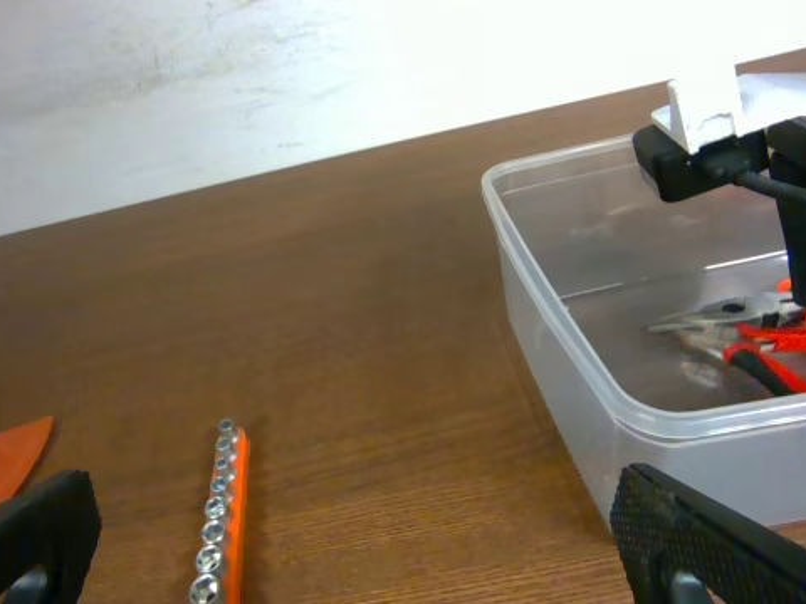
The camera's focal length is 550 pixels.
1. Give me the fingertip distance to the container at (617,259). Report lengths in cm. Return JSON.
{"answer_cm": 29.4}
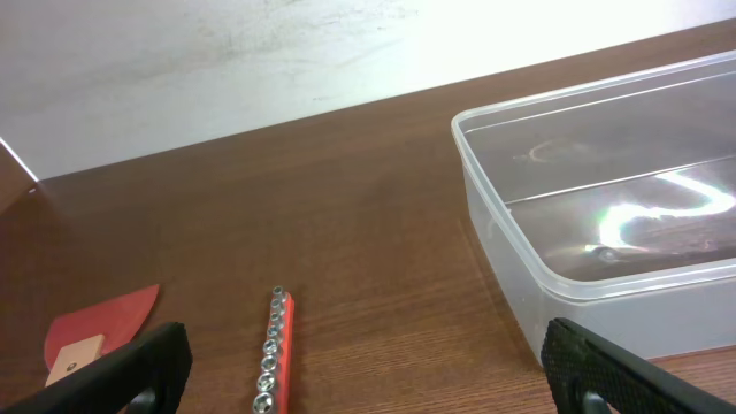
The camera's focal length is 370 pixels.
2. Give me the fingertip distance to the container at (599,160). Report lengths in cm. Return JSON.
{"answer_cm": 31.5}
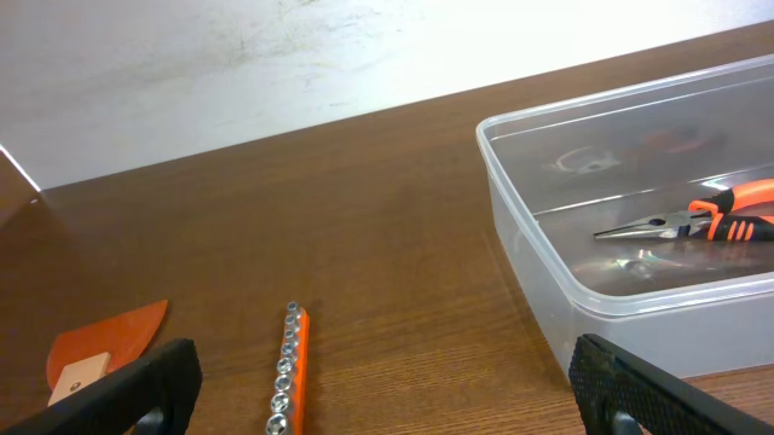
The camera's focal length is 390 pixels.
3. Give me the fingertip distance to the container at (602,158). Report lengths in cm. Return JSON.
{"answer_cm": 29.6}
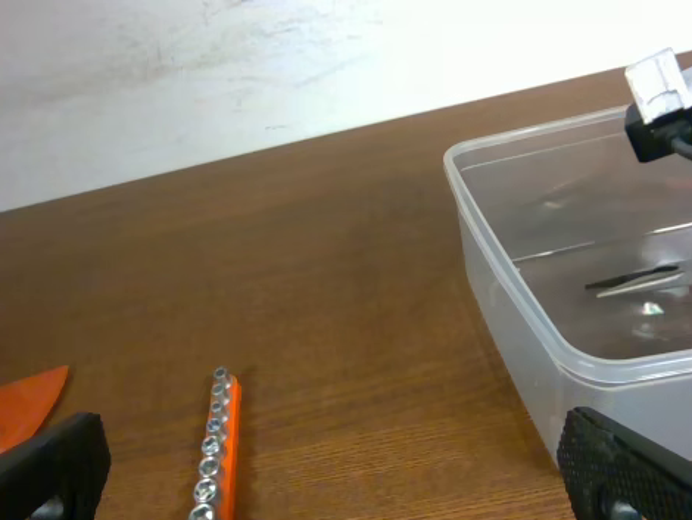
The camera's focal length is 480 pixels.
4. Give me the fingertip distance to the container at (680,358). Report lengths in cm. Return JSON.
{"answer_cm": 13.8}
